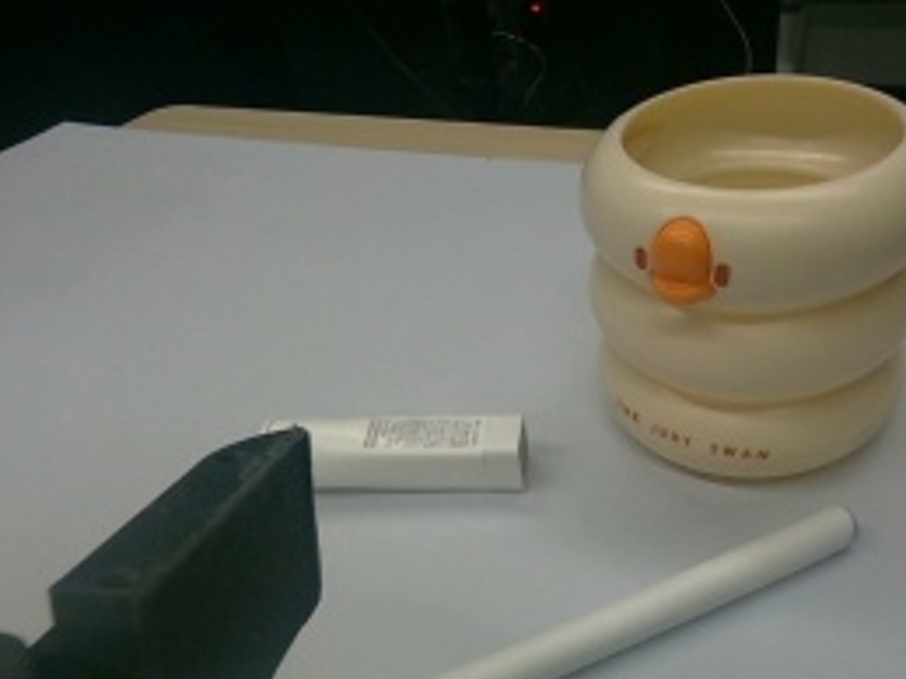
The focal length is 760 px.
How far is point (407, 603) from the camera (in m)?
0.228
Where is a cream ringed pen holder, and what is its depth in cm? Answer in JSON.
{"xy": [809, 267], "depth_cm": 18.8}
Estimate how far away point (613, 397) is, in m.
0.254
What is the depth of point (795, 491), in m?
0.242
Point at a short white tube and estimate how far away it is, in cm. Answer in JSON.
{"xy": [512, 673], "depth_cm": 19.5}
